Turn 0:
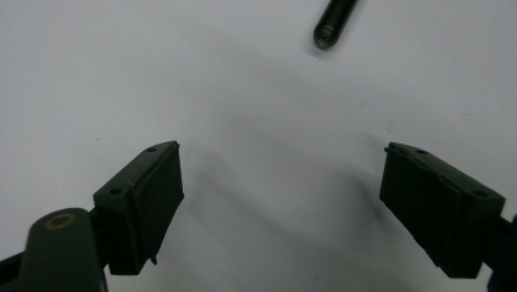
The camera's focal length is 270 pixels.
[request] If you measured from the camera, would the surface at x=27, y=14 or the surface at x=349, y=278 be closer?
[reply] the surface at x=349, y=278
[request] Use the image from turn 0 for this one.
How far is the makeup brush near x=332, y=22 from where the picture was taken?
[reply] about 5in
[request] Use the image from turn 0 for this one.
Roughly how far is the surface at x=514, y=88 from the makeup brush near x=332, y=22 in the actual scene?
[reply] about 3in
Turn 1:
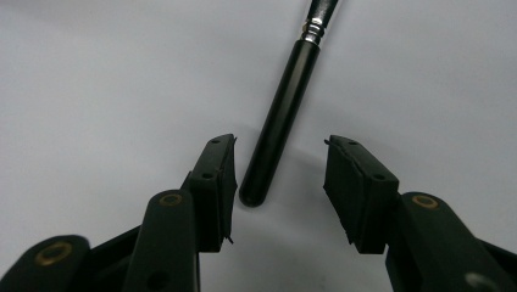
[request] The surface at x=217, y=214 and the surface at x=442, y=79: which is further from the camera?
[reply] the surface at x=442, y=79
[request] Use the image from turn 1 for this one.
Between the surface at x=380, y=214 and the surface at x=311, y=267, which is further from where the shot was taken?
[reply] the surface at x=311, y=267
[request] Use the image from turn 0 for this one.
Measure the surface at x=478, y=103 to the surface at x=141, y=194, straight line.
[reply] about 5in
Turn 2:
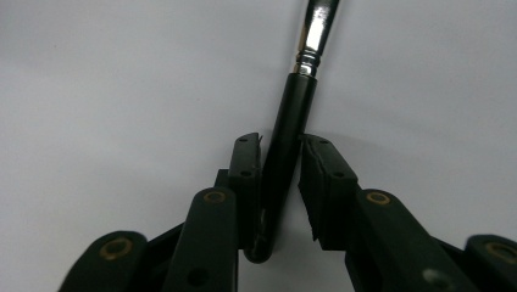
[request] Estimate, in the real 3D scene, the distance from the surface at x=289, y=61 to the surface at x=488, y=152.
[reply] about 3in
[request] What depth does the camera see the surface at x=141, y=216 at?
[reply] about 4in
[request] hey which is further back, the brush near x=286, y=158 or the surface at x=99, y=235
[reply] the surface at x=99, y=235
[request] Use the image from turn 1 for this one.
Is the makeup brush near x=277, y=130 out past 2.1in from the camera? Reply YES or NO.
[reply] YES
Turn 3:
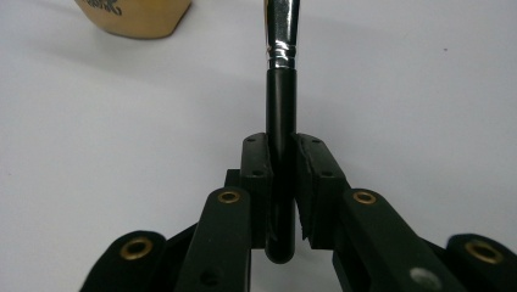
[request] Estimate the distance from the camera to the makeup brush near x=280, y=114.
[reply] about 3in
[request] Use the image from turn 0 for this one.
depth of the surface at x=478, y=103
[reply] about 5in
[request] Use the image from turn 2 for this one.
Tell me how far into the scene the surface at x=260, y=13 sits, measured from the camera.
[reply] about 4in
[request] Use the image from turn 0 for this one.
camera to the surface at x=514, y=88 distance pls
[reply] about 5in
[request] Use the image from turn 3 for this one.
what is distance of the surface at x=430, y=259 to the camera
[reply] about 2in
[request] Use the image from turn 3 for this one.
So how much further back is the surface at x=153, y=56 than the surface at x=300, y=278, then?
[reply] about 3in
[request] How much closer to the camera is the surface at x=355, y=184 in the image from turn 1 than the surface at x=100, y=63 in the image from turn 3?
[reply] 5in
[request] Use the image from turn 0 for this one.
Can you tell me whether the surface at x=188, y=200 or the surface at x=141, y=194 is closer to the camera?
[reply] the surface at x=141, y=194
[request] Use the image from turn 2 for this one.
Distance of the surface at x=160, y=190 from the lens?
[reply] about 4in
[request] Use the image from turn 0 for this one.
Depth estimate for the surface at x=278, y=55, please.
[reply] about 5in
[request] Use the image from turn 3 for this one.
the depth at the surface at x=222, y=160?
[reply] about 6in
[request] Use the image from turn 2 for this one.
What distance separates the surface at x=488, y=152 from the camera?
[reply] about 4in
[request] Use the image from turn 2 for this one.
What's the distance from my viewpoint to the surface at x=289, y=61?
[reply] about 4in
